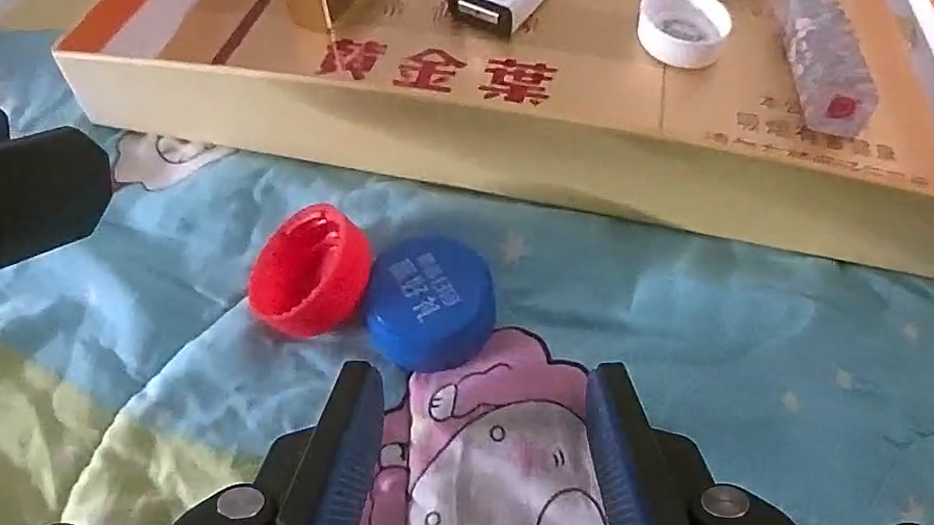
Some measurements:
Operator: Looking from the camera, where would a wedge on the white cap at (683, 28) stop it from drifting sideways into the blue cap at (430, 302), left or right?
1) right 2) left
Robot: 2
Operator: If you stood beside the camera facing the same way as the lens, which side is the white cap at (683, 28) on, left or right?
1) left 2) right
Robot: 2
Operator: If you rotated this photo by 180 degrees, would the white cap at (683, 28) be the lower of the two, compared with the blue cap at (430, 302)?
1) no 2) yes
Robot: 2
